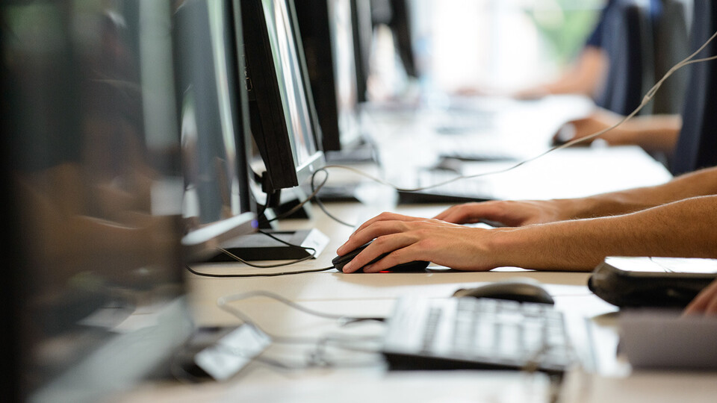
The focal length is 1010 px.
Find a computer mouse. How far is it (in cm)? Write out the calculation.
Position in the image: (509, 292)
Opposite edges: (453, 292), (550, 294)
Size in pixels = √((550 − 453)² + (294 − 292)²) = 97 px
True size ≈ 10.6 cm
Distance from the camera = focal length × true size / size in pixels = 1010 × 10.6 / 97 = 110.4 cm
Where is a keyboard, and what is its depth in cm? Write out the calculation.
Position in the image: (476, 336)
Opposite edges: (387, 333), (567, 339)
Size in pixels = √((567 − 387)² + (339 − 333)²) = 180 px
True size ≈ 17.8 cm
Distance from the camera = focal length × true size / size in pixels = 1010 × 17.8 / 180 = 99.9 cm
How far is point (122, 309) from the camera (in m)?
0.932
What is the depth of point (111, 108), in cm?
92.8
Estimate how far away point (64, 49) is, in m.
0.863
